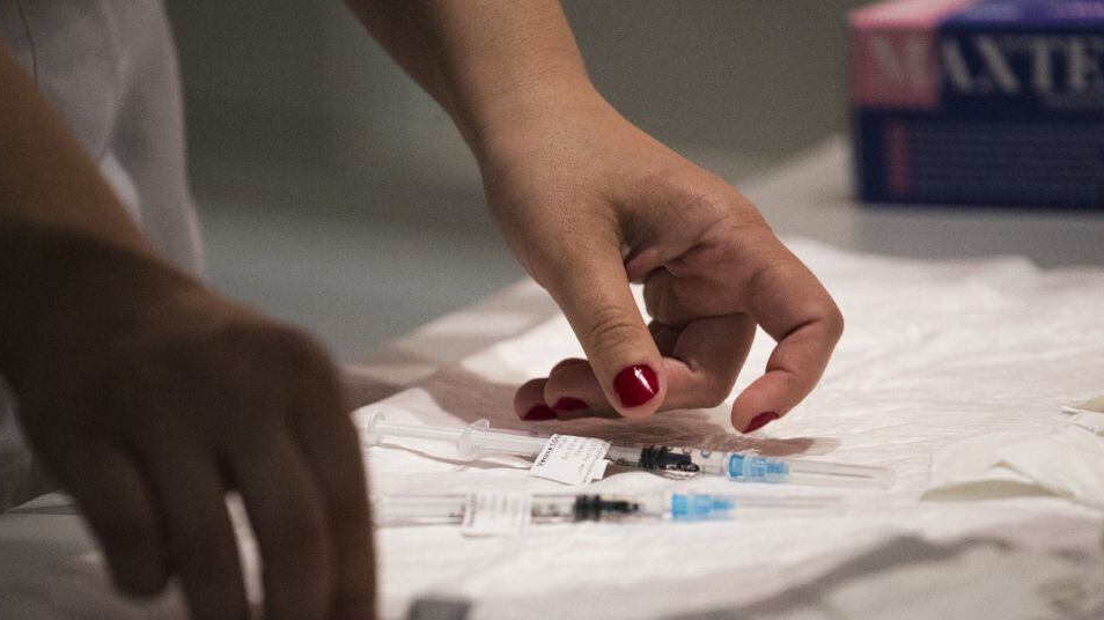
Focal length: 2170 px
Tell me the actual length of the syringe located at (648, 457). Use centimetres.
around 15.0cm
what is distance of the syringe located at (648, 457) to the camera
Use centimetres.
around 62.0cm
